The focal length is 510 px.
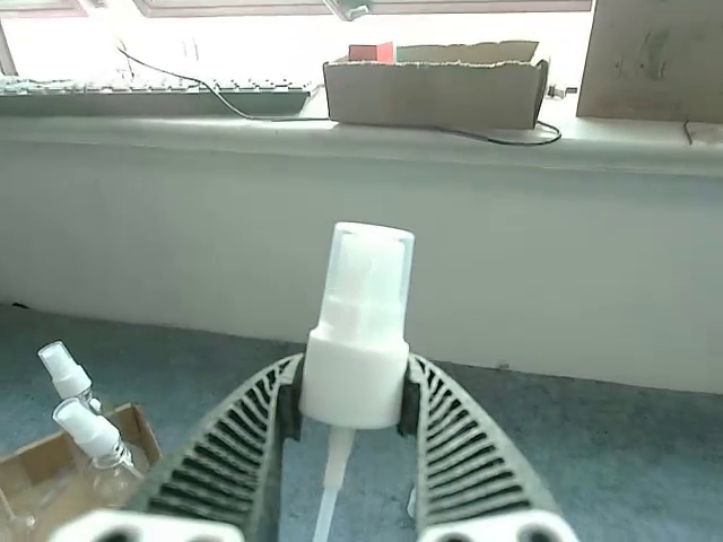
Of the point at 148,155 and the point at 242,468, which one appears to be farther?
the point at 148,155

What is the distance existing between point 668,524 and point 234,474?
0.435m

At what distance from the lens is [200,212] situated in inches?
22.37

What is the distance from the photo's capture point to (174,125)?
478mm

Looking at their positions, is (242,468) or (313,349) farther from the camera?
(313,349)

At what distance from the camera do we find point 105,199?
0.591 meters

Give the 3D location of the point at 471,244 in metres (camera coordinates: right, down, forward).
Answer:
(0.096, -0.027, 0.504)

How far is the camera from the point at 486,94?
15.31 inches

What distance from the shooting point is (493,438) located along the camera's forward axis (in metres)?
0.095

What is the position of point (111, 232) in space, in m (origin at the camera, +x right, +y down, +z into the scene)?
(-0.316, -0.047, 0.615)

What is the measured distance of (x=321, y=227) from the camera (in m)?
0.538

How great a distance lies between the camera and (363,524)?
16.13 inches

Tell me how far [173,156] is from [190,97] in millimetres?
85

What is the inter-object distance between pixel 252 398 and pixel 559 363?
0.496 metres

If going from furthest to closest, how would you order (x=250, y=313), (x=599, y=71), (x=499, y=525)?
1. (x=250, y=313)
2. (x=599, y=71)
3. (x=499, y=525)

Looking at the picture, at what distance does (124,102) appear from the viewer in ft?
1.611

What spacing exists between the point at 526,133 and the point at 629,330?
23.9 cm

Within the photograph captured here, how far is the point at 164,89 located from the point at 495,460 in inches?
19.39

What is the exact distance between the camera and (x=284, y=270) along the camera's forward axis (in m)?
0.580

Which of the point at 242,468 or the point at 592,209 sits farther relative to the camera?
the point at 592,209

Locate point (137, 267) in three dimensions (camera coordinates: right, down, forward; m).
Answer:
(-0.294, -0.005, 0.633)

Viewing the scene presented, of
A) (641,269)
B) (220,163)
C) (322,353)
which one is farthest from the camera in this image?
(220,163)

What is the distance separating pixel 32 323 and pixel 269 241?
36.6 centimetres
